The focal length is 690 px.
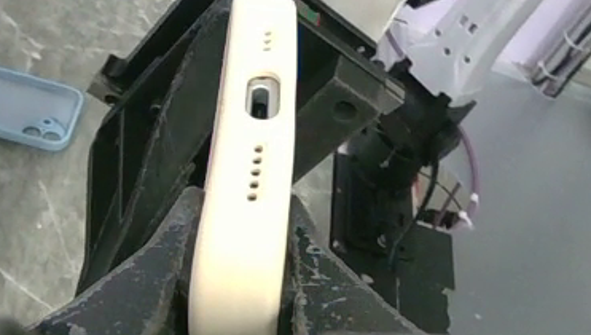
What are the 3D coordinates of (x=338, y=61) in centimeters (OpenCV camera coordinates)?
(1.3, -3.3, 21.5)

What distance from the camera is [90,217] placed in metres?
0.249

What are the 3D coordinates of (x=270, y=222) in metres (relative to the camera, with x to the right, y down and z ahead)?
(-0.003, 0.007, 0.094)

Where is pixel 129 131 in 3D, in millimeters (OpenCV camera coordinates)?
(-60, -13, 249)

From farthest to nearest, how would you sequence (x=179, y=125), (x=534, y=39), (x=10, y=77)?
(x=534, y=39) > (x=10, y=77) > (x=179, y=125)

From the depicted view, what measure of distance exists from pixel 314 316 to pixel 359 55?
0.149 metres

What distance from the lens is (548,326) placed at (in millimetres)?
677

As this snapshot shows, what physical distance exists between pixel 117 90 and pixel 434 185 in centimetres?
49.1

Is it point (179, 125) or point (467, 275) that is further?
point (467, 275)

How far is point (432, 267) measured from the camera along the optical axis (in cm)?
67.0

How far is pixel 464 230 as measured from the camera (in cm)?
72.1

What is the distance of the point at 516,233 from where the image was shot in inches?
29.27

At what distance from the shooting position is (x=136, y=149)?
0.246 metres

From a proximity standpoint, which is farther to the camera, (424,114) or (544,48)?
(544,48)

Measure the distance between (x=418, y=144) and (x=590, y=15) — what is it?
393 millimetres

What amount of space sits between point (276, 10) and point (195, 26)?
0.109 metres

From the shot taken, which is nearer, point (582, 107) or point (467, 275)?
point (467, 275)

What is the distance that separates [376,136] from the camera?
66.7 cm

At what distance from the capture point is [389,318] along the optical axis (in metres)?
0.084

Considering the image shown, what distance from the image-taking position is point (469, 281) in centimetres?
67.9

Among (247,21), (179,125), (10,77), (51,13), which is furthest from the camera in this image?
(51,13)

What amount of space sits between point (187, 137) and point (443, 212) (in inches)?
20.98

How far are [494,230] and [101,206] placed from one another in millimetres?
563
